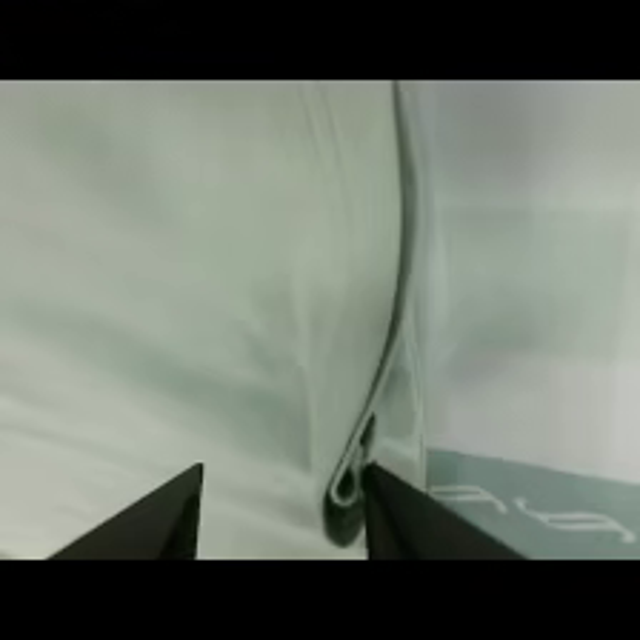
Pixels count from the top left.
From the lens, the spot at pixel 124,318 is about 25.3cm away.
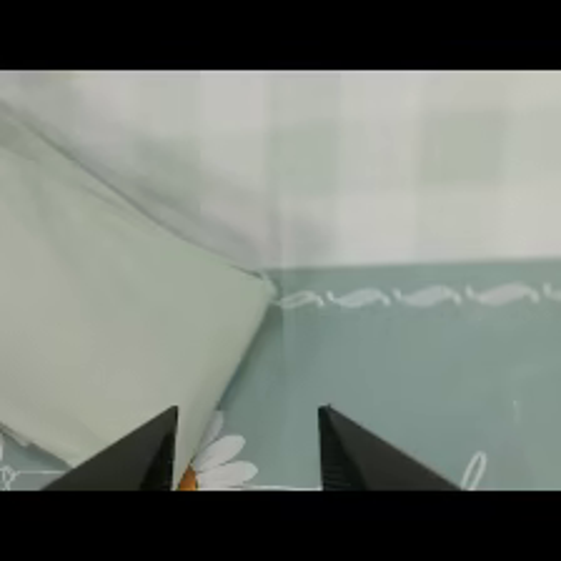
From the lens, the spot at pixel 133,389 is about 38.1cm away.
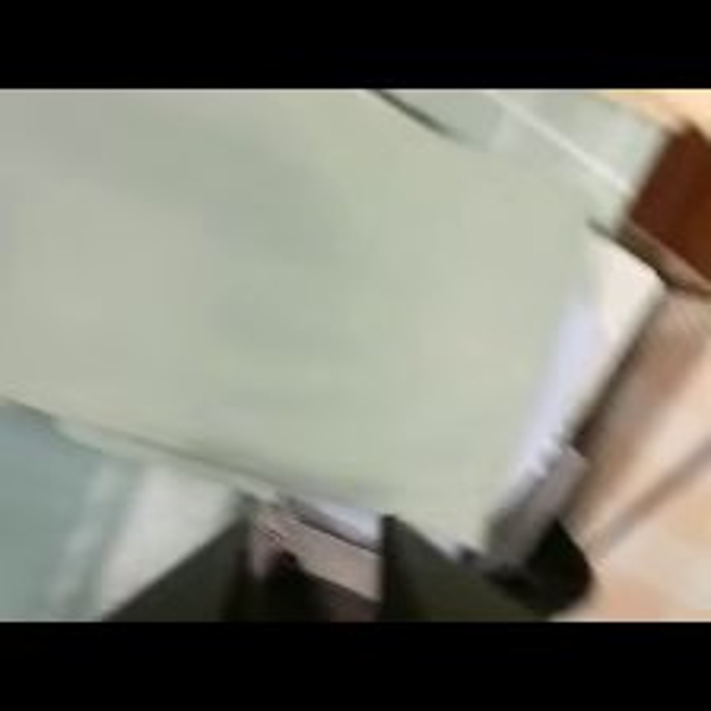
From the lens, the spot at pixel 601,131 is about 39.0cm away.
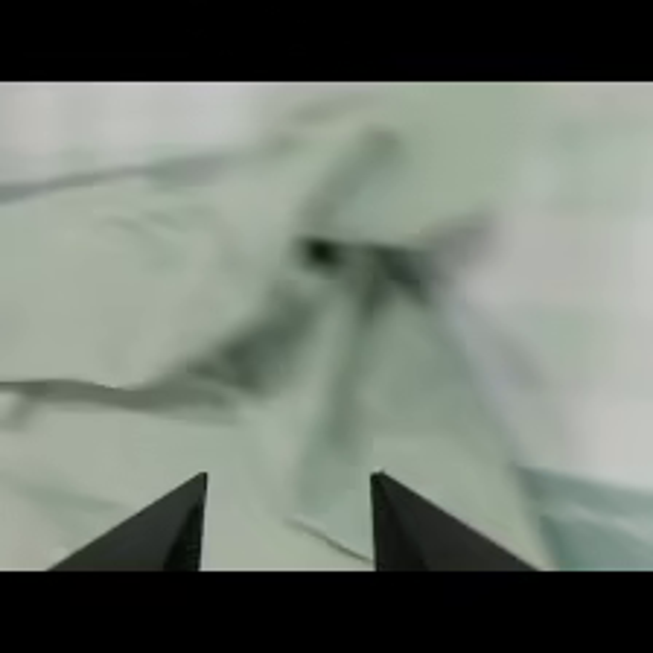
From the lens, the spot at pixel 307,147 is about 33.2cm away.
